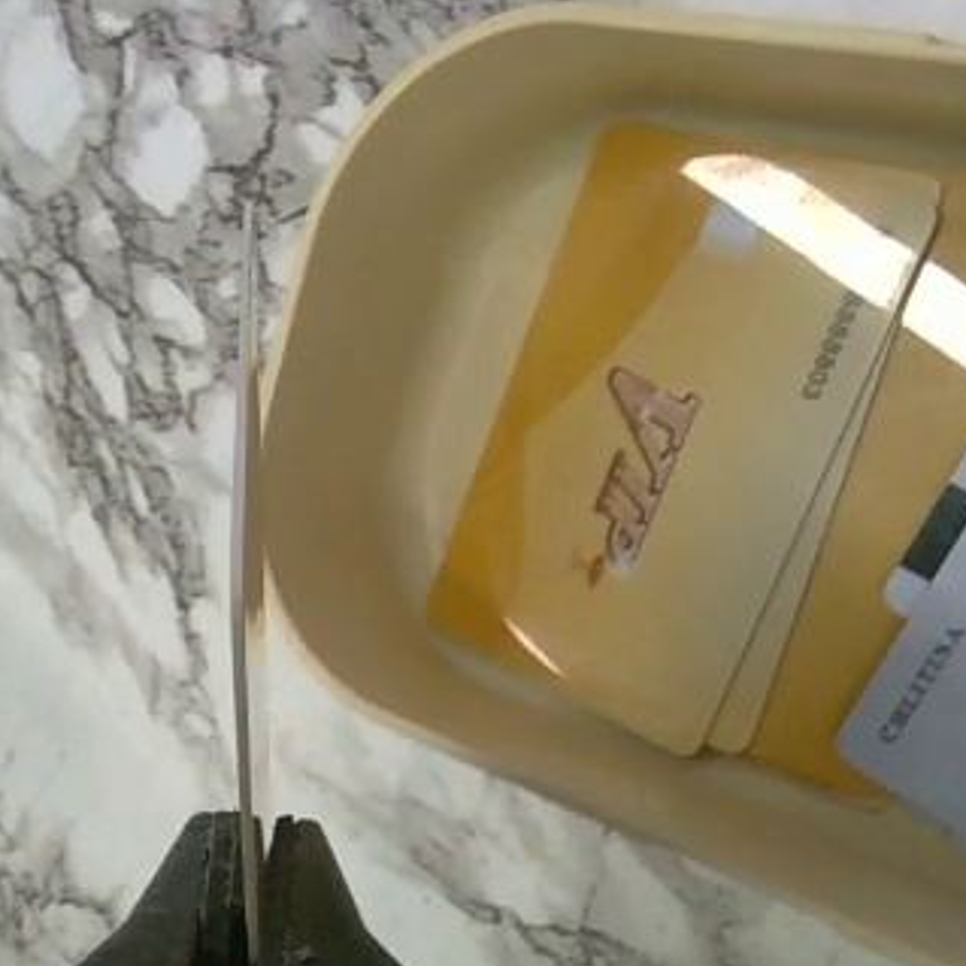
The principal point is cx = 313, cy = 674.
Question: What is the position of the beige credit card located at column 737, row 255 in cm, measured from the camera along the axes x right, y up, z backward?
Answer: 6.2, 6.1, -19.2

